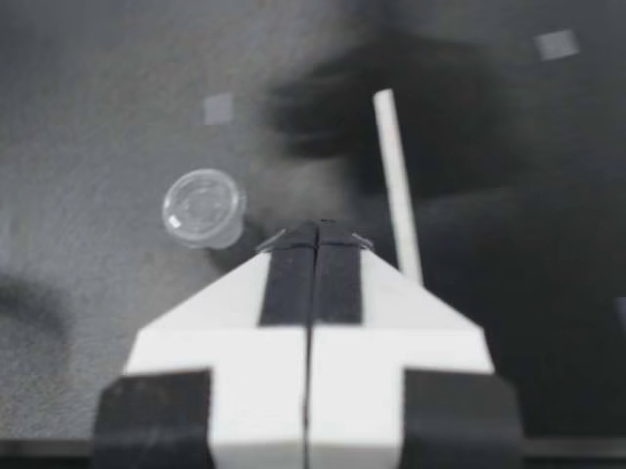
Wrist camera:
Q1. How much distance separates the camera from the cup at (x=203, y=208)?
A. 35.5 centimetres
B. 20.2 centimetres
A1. A. 35.5 centimetres

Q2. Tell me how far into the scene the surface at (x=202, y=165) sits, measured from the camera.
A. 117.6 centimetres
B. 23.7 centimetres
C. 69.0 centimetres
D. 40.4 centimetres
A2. D. 40.4 centimetres

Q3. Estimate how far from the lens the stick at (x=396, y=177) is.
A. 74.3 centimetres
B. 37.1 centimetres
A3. B. 37.1 centimetres

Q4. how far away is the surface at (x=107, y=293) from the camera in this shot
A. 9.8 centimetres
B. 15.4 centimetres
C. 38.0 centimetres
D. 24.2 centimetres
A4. C. 38.0 centimetres

